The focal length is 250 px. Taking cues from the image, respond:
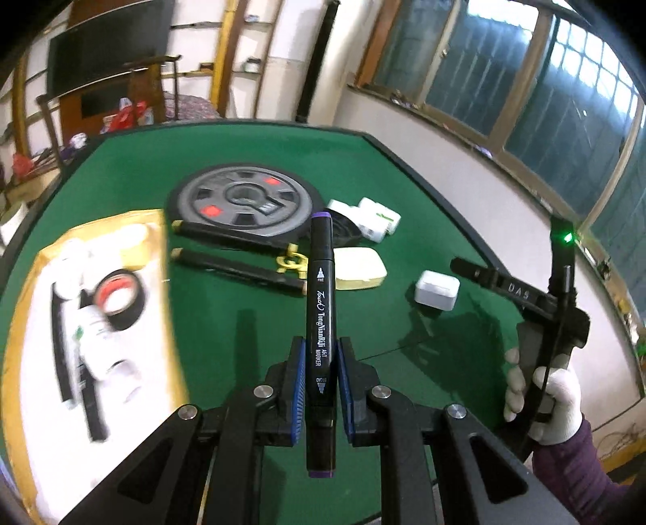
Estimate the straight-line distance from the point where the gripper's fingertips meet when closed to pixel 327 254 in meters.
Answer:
0.049

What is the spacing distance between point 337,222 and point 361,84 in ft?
6.716

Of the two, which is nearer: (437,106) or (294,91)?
(437,106)

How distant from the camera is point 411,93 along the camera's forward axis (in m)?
1.302

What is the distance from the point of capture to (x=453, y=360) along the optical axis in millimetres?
237

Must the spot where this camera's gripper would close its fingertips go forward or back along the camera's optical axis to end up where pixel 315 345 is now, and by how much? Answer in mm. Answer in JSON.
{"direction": "back", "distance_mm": 22}

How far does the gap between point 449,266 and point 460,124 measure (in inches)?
49.48

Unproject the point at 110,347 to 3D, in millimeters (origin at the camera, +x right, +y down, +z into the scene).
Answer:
(-175, 58, 147)

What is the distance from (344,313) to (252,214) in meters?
0.178

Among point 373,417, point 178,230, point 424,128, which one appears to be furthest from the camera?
point 424,128

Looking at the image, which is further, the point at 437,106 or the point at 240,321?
the point at 437,106

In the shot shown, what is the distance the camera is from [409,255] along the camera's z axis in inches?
13.35

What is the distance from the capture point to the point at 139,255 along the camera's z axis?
191 mm

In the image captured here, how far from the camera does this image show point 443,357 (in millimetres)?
238

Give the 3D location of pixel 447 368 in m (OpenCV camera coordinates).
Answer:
(0.139, 0.097, 0.229)

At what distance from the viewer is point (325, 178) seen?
1.427ft

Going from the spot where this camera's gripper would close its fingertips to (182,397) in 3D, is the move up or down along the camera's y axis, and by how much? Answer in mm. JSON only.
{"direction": "down", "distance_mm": 55}

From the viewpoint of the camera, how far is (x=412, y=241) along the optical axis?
1.197ft

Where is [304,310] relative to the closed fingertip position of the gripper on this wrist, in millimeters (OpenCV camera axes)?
(-14, -4, 107)

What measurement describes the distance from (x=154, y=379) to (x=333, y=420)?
145mm

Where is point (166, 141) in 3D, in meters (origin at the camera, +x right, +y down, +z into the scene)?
(-0.357, -0.323, 0.434)

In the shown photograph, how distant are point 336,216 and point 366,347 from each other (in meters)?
0.166

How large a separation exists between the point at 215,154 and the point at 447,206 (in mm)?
509

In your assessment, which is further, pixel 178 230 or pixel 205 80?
pixel 205 80

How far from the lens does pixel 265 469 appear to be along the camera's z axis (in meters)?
0.137

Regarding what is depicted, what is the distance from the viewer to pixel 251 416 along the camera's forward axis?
0.207 feet

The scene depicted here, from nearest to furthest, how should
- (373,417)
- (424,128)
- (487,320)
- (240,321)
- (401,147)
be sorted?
(373,417) < (240,321) < (487,320) < (424,128) < (401,147)
